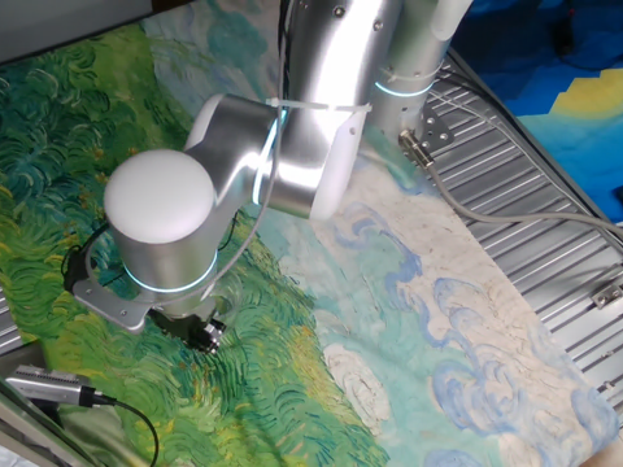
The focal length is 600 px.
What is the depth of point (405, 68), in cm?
102.4
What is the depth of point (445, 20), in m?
0.916
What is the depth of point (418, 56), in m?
0.997
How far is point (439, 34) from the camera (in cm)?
95.4
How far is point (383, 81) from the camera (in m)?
1.072
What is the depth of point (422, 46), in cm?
97.7
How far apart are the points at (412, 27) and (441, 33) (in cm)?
4.7
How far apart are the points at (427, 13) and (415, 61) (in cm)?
10.4
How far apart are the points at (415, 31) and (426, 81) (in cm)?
12.5
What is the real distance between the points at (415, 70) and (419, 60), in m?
0.024
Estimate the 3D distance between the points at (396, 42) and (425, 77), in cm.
9.4
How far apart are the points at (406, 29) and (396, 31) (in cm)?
2.2
